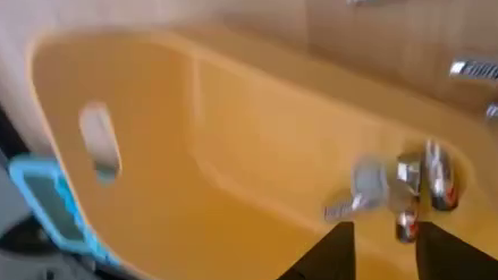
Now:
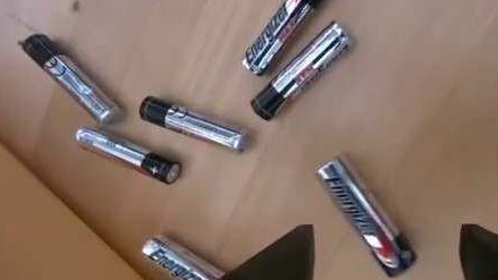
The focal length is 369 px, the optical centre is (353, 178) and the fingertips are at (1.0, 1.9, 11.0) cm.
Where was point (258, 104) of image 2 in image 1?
out of view
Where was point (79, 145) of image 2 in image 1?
[353, 6]
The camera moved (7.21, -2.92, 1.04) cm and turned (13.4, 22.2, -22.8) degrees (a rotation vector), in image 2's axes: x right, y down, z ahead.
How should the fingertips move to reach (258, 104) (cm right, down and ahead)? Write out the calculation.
In image 1: out of view, so can't triangulate
Depth by eye ~ 13.0 cm
Right of the camera = (x - centre x) * depth / focal length = (258 - 353) * 13.0 / 369 = -3.3 cm
Down from the camera = (y - centre y) * depth / focal length = (104 - 178) * 13.0 / 369 = -2.6 cm
From the fingertips = (right, down, depth) - fingertips = (-3.3, -2.6, 13.0) - (1.0, 1.9, 11.0) = (-4.3, -4.5, 2.0) cm
If I closed now, would that point be between the fingertips? no
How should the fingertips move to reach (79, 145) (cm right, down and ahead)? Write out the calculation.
In image 1: (353, 6)
Lens distortion: small
With the camera's turn undone = (353, 6) rotated by (-13.4, -22.2, 22.8) degrees = (262, 81)
Disparity in x = 262 - 79 = 183 px
Pixels from centre = 262 - 353 = -91 px
Depth = (focal length * move right - pixels from centre * move ahead) / disparity = (369 * 7.21 - (-91) * 1.04) / 183 = (2660.49 - (-94.64)) / 183 = 2755.13 / 183 = 15.1 cm
Right of the camera ~ -11.4 cm
Down from the camera ~ -1.4 cm
From the fingertips = (right, down, depth) - fingertips = (-11.4, -1.4, 15.1) - (1.0, 1.9, 11.0) = (-12.4, -3.3, 4.1) cm
If I closed now, would that point be between the fingertips? no
